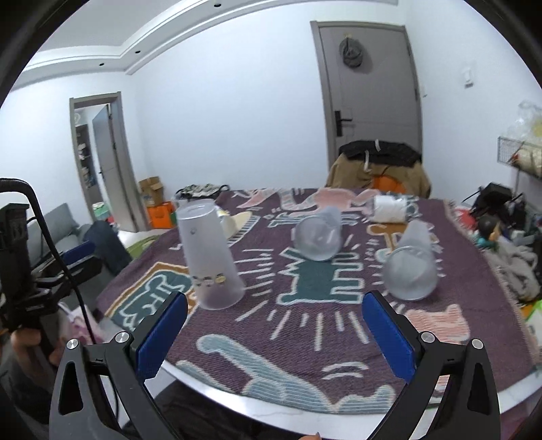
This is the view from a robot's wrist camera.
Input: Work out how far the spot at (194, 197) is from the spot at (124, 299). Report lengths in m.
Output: 1.911 metres
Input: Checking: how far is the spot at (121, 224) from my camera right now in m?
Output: 2.767 metres
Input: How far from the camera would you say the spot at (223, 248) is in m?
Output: 0.282 metres
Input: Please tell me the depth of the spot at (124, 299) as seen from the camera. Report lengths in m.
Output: 0.319 metres
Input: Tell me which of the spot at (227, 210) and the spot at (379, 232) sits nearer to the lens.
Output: the spot at (379, 232)
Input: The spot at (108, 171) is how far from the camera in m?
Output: 2.326 metres
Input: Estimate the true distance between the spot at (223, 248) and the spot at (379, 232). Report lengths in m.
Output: 0.355 metres
